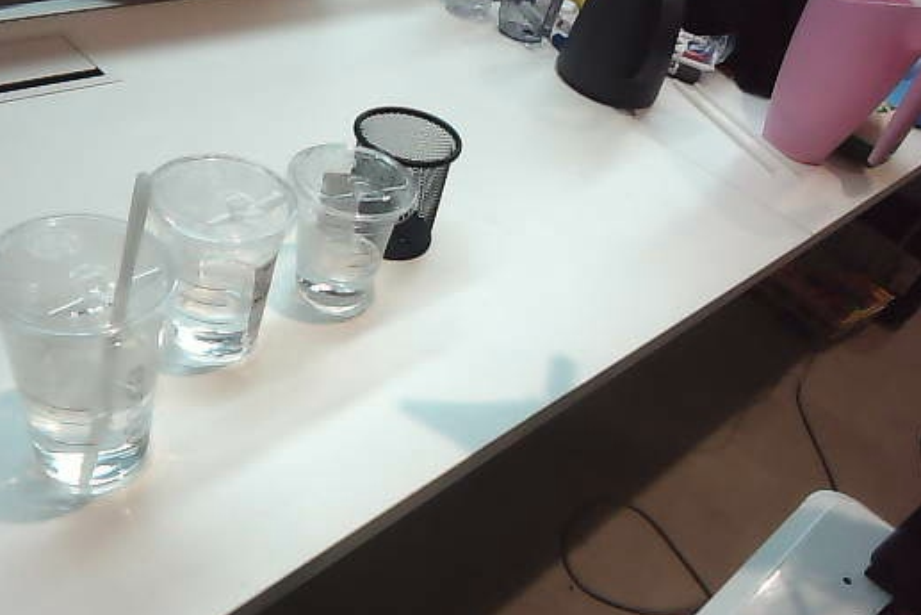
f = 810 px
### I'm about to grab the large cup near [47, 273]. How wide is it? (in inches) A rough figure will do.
Best guess: 3 in.

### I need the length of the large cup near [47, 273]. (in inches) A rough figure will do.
I'd put the large cup near [47, 273] at 6 in.

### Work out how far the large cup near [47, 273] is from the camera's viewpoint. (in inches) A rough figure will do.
16 in, roughly.

